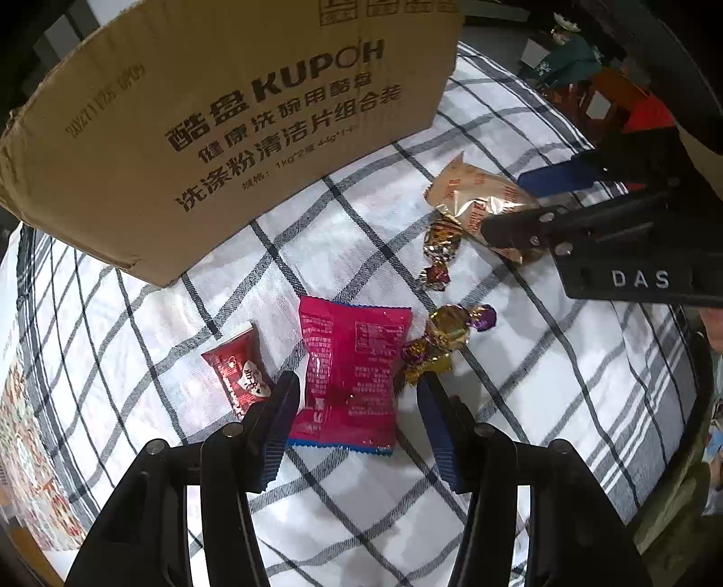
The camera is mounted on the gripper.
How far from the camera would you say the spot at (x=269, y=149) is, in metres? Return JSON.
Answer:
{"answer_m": 0.115}
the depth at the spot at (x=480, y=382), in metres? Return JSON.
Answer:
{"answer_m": 0.144}
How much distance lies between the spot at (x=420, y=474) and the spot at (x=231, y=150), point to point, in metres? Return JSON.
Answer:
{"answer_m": 0.191}
